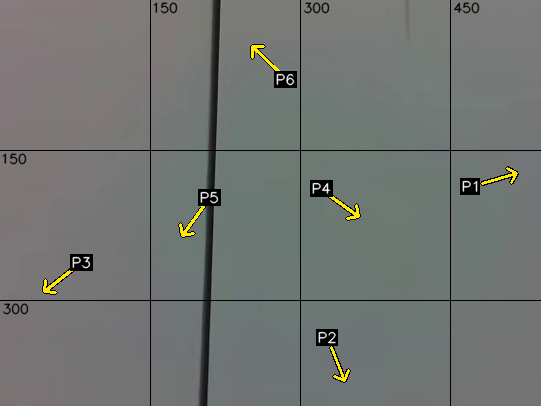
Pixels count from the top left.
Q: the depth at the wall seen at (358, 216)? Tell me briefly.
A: 280 mm from the camera.
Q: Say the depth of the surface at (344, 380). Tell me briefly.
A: Somewhere near 281 mm.
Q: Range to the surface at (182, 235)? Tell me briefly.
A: Close to 295 mm.
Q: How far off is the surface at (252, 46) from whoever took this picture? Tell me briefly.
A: About 287 mm.
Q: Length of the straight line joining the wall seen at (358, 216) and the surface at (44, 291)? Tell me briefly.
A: approx 166 mm
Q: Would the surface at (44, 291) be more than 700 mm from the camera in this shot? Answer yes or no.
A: no
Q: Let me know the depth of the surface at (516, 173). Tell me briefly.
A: Close to 270 mm.
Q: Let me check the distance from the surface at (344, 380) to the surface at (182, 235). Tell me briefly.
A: About 108 mm.
